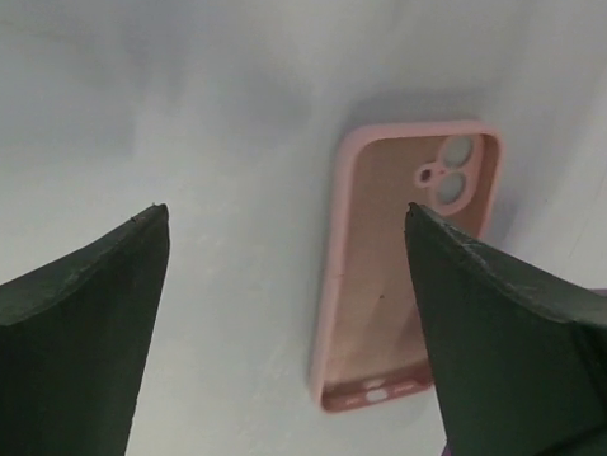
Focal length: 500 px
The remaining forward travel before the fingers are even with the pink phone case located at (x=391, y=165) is 4.3cm.
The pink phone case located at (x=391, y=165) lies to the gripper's right.
